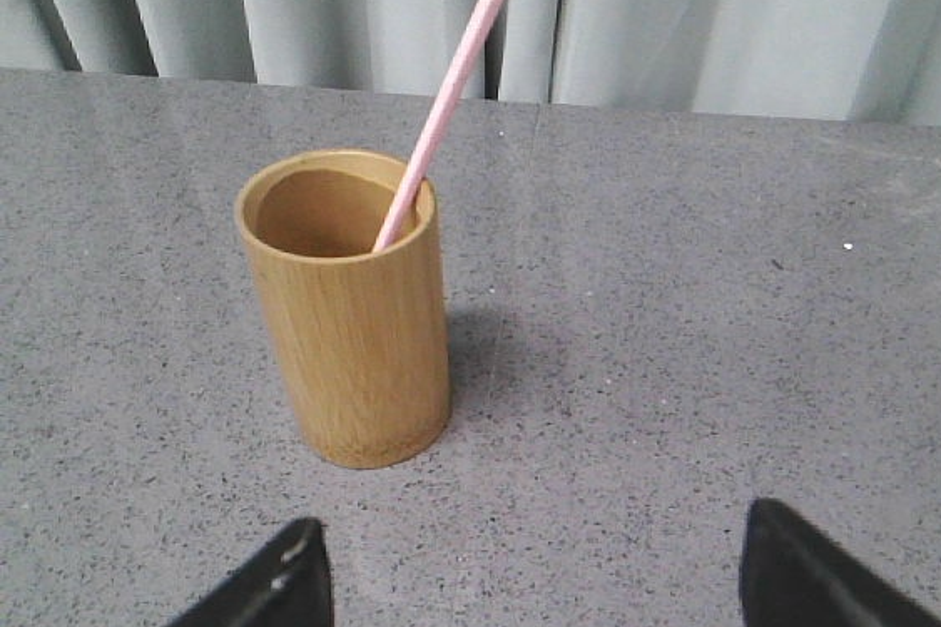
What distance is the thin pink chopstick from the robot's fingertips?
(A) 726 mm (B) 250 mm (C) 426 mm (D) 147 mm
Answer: B
